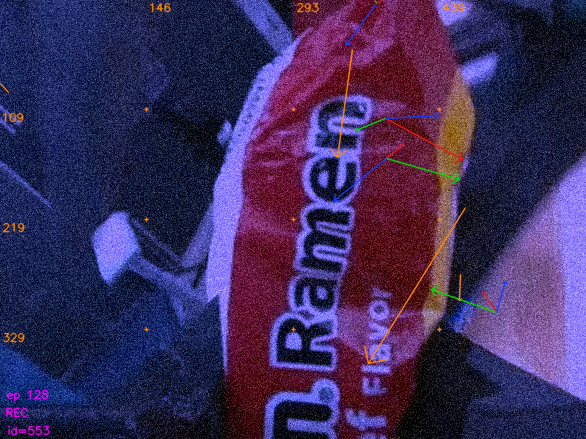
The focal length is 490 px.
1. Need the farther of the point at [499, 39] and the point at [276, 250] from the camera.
the point at [499, 39]
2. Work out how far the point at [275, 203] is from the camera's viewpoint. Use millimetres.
71 millimetres
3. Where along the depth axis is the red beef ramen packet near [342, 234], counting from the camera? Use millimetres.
71 millimetres
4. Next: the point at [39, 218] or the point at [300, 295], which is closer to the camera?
the point at [300, 295]
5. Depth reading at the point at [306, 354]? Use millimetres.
69 millimetres
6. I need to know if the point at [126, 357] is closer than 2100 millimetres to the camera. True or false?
true
